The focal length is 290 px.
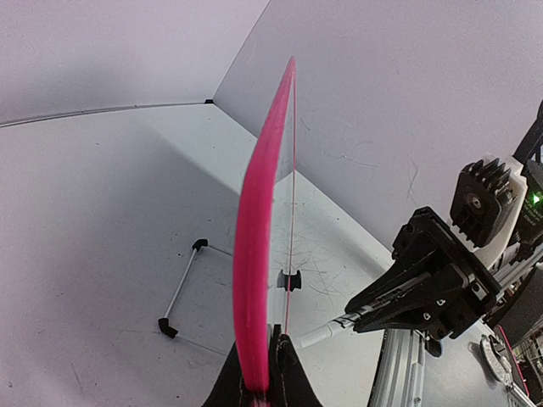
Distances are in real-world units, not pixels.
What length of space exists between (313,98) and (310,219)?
13.64 inches

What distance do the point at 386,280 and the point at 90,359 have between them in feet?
0.887

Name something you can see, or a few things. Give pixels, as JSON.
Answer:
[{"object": "wire bracket", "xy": [180, 286]}]

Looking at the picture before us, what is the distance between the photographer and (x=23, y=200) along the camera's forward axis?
0.932 ft

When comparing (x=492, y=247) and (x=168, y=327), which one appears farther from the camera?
(x=168, y=327)

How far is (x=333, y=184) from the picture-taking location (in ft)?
2.611

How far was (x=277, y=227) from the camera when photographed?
54.5cm

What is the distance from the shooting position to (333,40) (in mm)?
687

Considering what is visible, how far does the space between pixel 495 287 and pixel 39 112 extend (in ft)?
2.265

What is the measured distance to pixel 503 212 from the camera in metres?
0.126

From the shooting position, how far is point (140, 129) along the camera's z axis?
1.802 feet

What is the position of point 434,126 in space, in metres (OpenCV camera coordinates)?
(0.432, -0.182, 0.631)

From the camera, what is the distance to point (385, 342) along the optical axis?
0.442 metres

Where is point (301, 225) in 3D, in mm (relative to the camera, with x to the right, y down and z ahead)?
(78, 56, 600)

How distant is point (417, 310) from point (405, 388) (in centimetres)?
30.9

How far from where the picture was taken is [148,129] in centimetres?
56.4

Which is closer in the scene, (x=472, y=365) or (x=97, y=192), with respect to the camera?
(x=97, y=192)

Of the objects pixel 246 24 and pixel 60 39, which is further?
pixel 246 24
